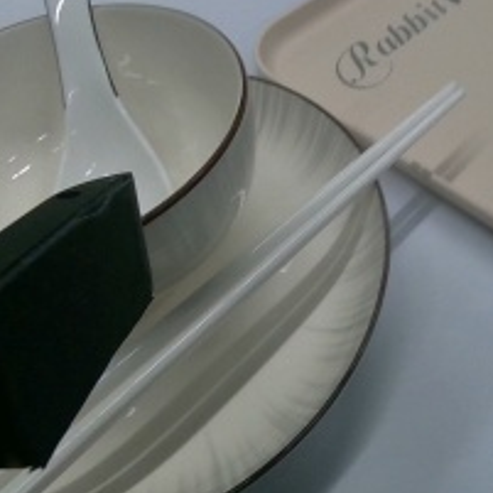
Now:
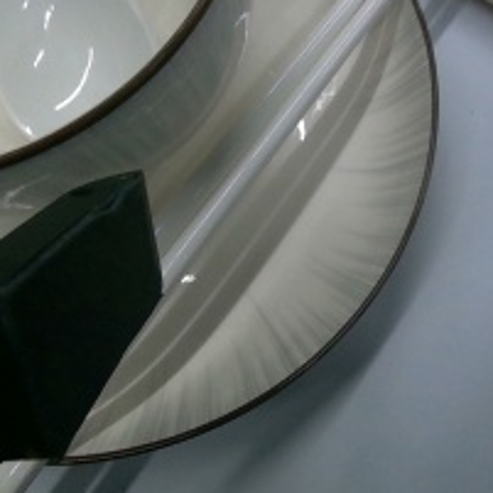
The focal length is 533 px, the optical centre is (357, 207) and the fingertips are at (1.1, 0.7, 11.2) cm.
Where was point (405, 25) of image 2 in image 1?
[373, 214]
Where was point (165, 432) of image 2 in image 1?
out of view
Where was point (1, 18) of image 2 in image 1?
[70, 181]
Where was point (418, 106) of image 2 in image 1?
[373, 277]
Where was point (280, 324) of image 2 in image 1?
[222, 456]
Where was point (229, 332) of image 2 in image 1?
[176, 463]
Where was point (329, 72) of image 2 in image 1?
[307, 237]
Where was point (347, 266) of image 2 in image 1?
[291, 409]
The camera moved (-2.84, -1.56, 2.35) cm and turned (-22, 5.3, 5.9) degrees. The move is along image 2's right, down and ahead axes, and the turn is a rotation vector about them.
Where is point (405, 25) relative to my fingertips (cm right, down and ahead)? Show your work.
Match in image 1: (373, 214)
Lens distortion: small
With the camera's turn undone = (373, 214) rotated by (22, -5.3, -5.9) degrees = (312, 1)
Disparity in x = 312 - 405 = -93 px
Pixels from centre = 312 - 357 = -45 px
Depth = (focal length × move right - pixels from centre × move ahead) / disparity = (533 × (-2.84) - (-45) × 2.35) / (-93) = (-1513.72 - (-105.75)) / (-93) = -1407.97 / (-93) = 15.1 cm
Right of the camera = (x - centre x) × depth / focal length = (405 - 357) × 15.1 / 533 = 1.4 cm
Down from the camera = (y - centre y) × depth / focal length = (25 - 207) × 15.1 / 533 = -5.2 cm
From the fingertips = (right, down, depth) - fingertips = (1.4, -5.2, 15.1) - (1.1, 0.7, 11.2) = (0.3, -5.9, 3.9) cm
Between the fingers? no
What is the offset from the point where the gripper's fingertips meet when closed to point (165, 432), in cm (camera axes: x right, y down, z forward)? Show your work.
Match in image 1: out of view, so can't triangulate
Depth by eye ≈ 11.9 cm
Right of the camera = (x - centre x) × depth / focal length = (165 - 357) × 11.9 / 533 = -4.3 cm
Down from the camera = (y - centre y) × depth / focal length = (432 - 207) × 11.9 / 533 = 5.0 cm
From the fingertips = (right, down, depth) - fingertips = (-4.3, 5.0, 11.9) - (1.1, 0.7, 11.2) = (-5.4, 4.3, 0.7) cm
Between the fingers? no
